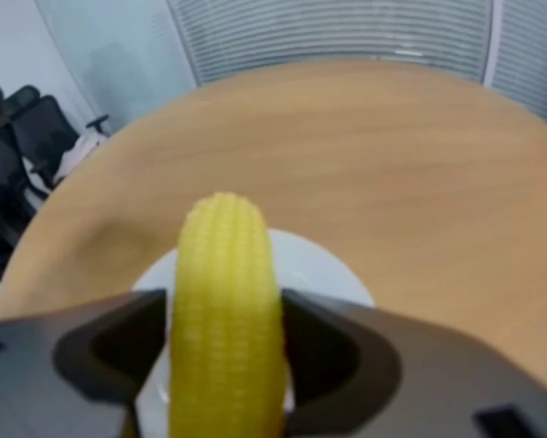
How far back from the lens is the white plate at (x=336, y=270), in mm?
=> 115 millimeters
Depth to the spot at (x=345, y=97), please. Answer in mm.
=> 300 millimeters
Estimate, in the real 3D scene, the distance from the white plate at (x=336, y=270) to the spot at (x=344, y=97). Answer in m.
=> 0.303 meters
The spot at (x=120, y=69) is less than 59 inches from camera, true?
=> yes
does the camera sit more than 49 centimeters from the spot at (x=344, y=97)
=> no
